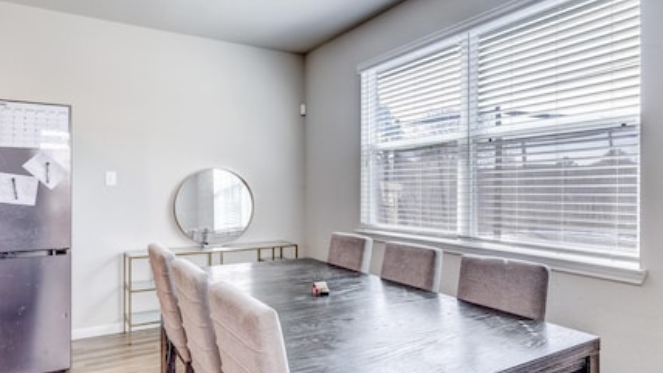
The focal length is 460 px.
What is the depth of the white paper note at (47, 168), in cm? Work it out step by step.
Endpoints: (30, 157), (61, 182)
True span ≈ 25.5 cm
Span in pixels = sqrt((61 - 30)^2 + (182 - 157)^2) = 40 px
Distance = focal length * true span / span in pixels = 460 * 25.5 / 40 = 293.2 cm
